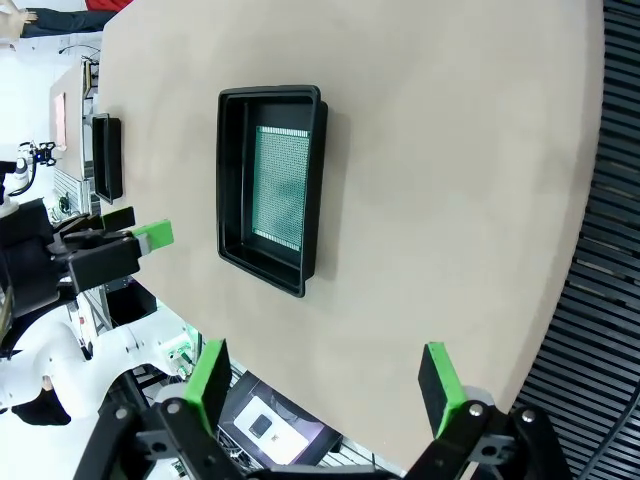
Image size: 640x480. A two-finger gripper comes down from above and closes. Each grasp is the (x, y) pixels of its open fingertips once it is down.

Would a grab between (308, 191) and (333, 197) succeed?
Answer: Yes

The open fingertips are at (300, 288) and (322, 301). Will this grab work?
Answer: No

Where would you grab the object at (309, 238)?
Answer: [[298, 179], [345, 194]]

